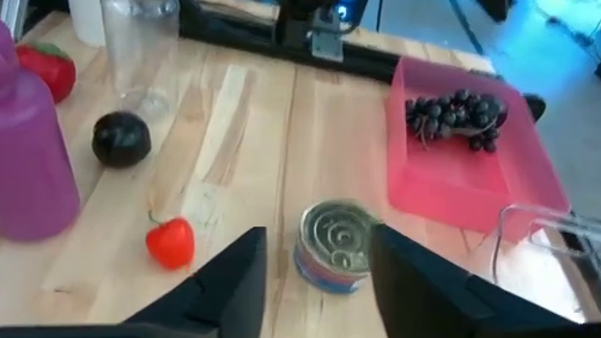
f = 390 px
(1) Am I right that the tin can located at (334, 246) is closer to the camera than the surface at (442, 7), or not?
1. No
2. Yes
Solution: 2.
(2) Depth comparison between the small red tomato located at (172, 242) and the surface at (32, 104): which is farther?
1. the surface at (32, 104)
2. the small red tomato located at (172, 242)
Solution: 2.
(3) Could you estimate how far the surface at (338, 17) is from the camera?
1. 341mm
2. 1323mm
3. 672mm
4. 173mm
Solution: 3.
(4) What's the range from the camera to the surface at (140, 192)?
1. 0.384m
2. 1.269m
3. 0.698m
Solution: 1.
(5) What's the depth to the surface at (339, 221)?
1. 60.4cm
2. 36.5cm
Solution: 2.
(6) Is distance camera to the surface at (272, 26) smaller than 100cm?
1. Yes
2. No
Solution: 1.
